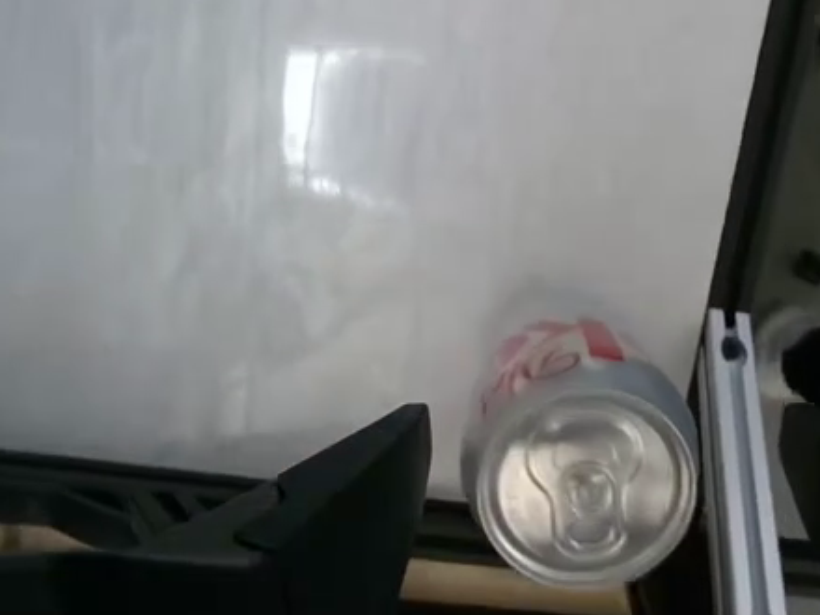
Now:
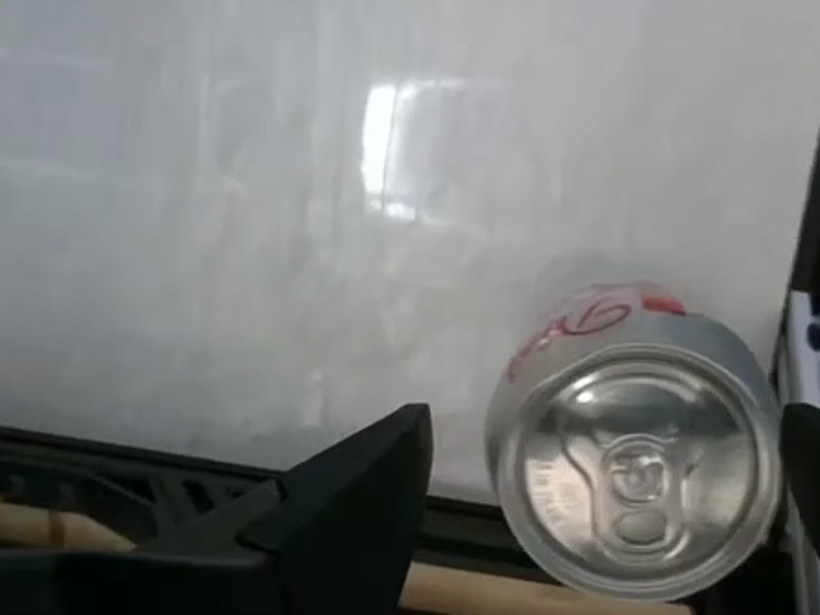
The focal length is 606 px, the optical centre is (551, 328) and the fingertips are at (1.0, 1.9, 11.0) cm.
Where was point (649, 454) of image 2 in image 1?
[596, 474]
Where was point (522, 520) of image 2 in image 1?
[494, 527]
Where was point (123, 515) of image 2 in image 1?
[92, 527]
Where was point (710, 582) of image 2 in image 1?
[644, 571]
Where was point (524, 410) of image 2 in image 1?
[497, 441]
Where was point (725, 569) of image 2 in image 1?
[656, 560]
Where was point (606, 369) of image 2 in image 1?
[562, 408]
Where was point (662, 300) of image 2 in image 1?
[604, 347]
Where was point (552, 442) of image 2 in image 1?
[519, 466]
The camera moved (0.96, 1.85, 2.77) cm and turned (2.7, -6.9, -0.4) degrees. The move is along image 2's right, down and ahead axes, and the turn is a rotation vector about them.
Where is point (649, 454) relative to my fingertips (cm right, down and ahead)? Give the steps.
Match in image 1: (596, 474)
Lens distortion: small
Corrected for the turn = (596, 474) rotated by (-2.7, 6.9, 0.4) degrees = (670, 508)
Shift in y = 508 − 454 = 54 px
Pixels from centre = 508 − 328 = 180 px
Depth = (focal length × move down − pixels from centre × move ahead) / shift = (606 × 1.85 − 180 × 2.77) / 54 = (1121.1 − 498.6) / 54 = 622.5 / 54 = 11.5 cm
Right of the camera = (x − centre x) × depth / focal length = (649 − 551) × 11.5 / 606 = 1.9 cm
Down from the camera = (y − centre y) × depth / focal length = (454 − 328) × 11.5 / 606 = 2.4 cm
From the fingertips = (right, down, depth) − fingertips = (1.9, 2.4, 11.5) − (1.0, 1.9, 11.0) = (0.9, 0.5, 0.5) cm
Would closing now pinch that exact spot? yes
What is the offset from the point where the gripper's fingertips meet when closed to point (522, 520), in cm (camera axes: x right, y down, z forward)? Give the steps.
Match in image 1: (494, 527)
Lens distortion: small
Corrected for the turn = (494, 527) rotated by (-2.7, 6.9, 0.4) degrees = (565, 558)
Shift in x = 565 − 522 = 43 px
Pixels from centre = 565 − 551 = 14 px
Depth = (focal length × move right − pixels from centre × move ahead) / shift = (606 × 0.96 − 14 × 2.77) / 43 = (581.76 − 38.78) / 43 = 542.98 / 43 = 12.6 cm
Right of the camera = (x − centre x) × depth / focal length = (522 − 551) × 12.6 / 606 = -0.6 cm
Down from the camera = (y − centre y) × depth / focal length = (520 − 328) × 12.6 / 606 = 4.0 cm
From the fingertips = (right, down, depth) − fingertips = (-0.6, 4.0, 12.6) − (1.0, 1.9, 11.0) = (-1.6, 2.1, 1.6) cm
Would closing now pinch that exact spot? no
